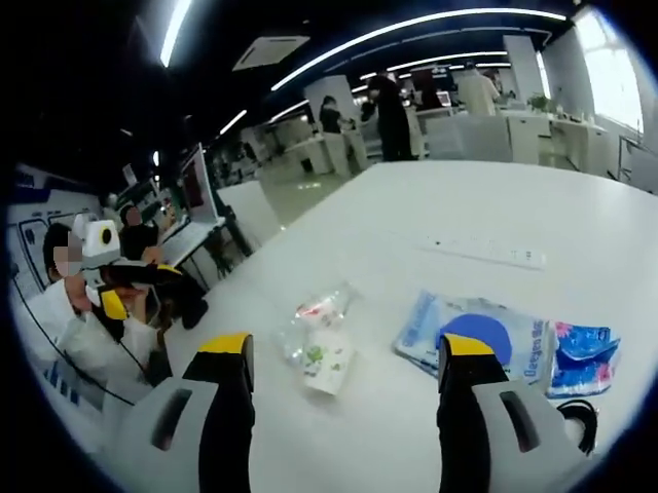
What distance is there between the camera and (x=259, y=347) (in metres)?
0.341

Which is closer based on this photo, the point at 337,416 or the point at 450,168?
the point at 337,416

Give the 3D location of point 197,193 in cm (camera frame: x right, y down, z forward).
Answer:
(-47.7, -15.4, 60.4)

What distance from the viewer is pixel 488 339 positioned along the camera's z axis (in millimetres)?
212

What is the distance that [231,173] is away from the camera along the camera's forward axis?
4.555 meters

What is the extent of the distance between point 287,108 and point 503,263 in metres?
5.555

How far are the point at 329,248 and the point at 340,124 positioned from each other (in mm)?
3281

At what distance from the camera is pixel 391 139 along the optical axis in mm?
2384

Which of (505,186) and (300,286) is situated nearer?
(300,286)

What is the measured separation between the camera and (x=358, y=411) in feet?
0.683

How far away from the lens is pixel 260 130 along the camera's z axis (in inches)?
180.92

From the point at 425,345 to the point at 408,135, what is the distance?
2664 mm

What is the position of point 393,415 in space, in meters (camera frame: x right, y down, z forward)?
(0.063, 0.210, 0.190)

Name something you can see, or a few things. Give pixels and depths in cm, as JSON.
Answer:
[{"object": "strip", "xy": [483, 252], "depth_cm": 35.4}, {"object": "cup", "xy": [329, 365], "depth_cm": 23.0}]

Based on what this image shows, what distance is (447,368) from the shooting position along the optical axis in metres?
0.070

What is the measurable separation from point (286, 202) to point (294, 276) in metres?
3.292

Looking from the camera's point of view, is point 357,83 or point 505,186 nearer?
point 505,186

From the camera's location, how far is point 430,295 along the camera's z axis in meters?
0.305
